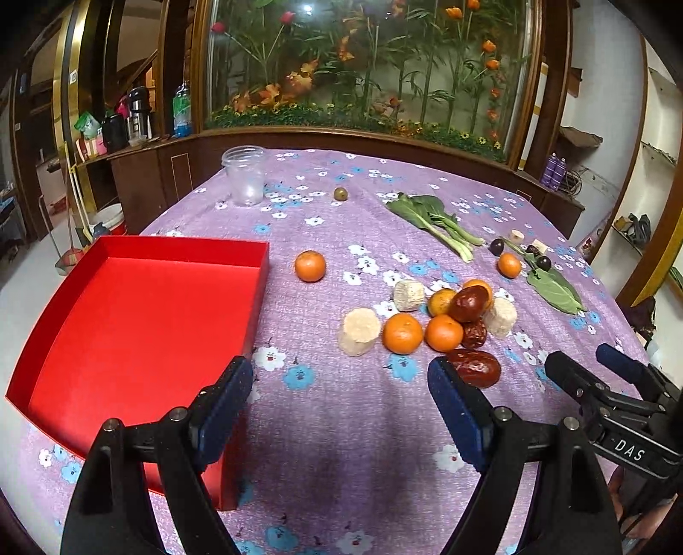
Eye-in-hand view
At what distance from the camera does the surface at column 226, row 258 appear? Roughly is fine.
11 in.
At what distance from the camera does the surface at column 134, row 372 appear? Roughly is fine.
7 in.
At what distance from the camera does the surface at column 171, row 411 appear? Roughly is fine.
3 in.
